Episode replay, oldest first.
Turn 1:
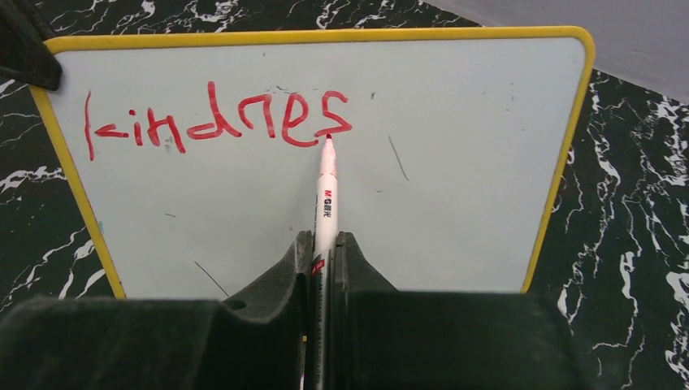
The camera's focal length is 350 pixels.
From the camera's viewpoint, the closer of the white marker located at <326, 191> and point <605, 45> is the white marker located at <326, 191>.
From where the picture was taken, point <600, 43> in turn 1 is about 0.472 m away.
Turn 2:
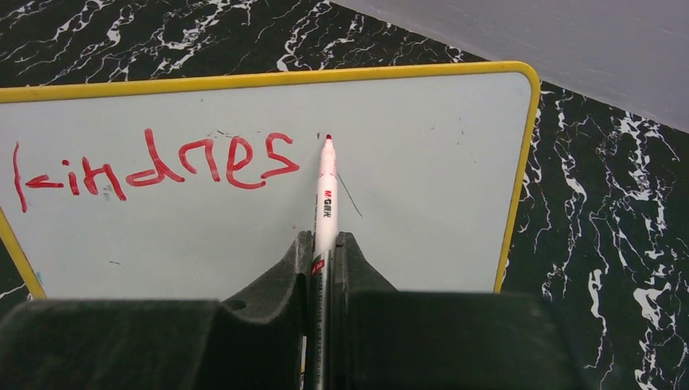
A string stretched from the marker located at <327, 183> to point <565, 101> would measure 0.473 m.
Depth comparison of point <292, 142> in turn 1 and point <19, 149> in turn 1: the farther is point <19, 149> in turn 1.
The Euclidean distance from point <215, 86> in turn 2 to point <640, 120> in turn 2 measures 0.571 m.
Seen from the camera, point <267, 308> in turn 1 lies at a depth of 0.071 m.
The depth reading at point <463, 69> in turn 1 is 0.192 m.
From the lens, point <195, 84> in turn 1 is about 0.169 m away.
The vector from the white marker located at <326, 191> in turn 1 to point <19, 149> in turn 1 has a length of 0.360 m.
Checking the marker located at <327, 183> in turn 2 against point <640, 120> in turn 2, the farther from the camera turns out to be point <640, 120> in turn 2.
